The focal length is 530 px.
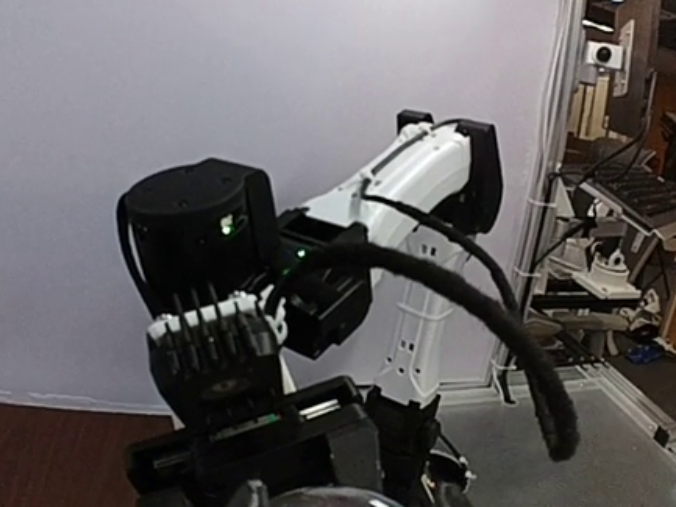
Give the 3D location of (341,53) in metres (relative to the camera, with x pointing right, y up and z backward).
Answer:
(0.004, 0.259, -0.648)

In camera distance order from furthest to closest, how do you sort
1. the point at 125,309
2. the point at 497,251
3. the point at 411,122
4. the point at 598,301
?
the point at 598,301 → the point at 497,251 → the point at 125,309 → the point at 411,122

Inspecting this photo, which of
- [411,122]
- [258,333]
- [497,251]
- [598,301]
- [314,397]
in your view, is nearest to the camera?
[258,333]

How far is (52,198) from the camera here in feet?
2.09

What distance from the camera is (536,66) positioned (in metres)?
0.70

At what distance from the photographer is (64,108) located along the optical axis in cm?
60.4

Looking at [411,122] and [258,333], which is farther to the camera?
[411,122]

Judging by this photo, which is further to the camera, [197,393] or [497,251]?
[497,251]

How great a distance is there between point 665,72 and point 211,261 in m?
4.10

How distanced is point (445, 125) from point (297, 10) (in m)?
0.30

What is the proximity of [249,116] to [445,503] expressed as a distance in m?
0.63

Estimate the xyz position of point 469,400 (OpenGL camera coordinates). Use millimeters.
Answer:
(214, -242, -822)

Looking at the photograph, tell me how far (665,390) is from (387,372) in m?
2.29

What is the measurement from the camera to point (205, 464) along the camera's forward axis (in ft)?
0.58

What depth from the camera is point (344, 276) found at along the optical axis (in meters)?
0.30

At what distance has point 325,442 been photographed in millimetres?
185

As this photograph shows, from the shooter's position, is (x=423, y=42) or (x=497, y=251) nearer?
(x=423, y=42)

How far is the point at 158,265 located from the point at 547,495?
61.4 centimetres

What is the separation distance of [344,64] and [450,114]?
16.4 centimetres

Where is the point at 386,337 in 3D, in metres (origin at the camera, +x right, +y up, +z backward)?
(0.074, -0.130, -0.800)

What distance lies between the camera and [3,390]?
693mm

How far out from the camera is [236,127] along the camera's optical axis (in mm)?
656

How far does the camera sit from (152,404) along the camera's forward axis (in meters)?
0.74
